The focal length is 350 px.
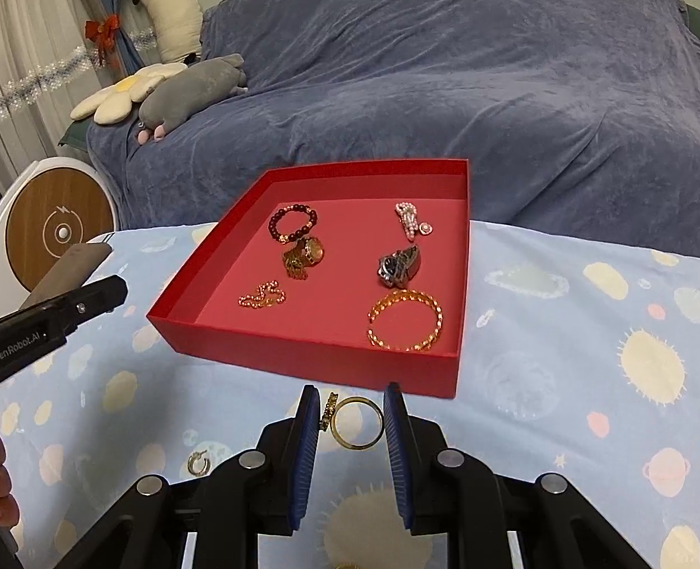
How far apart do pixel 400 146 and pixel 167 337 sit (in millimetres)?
606

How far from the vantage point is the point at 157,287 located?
356 mm

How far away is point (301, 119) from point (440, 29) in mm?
543

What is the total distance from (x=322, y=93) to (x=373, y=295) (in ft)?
2.615

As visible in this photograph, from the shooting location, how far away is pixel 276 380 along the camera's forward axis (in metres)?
0.238

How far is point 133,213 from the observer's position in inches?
41.46

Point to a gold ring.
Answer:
(358, 423)

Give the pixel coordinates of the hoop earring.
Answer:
[198, 464]

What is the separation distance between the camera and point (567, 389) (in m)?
0.184

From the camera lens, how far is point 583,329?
0.698 ft

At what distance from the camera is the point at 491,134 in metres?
0.610

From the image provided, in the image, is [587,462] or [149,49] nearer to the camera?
[587,462]

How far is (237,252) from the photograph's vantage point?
0.358m

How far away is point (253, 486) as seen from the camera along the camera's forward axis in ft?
0.219

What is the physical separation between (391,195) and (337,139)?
423mm

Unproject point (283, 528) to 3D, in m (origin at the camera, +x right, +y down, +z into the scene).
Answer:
(-0.015, 0.053, 0.061)

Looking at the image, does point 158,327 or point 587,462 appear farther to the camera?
point 158,327

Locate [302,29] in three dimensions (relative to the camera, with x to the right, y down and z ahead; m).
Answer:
(-0.176, -0.965, 1.034)

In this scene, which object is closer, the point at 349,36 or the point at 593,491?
the point at 593,491

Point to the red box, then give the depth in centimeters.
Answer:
(304, 358), 21.1 centimeters

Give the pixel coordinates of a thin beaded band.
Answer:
[329, 412]
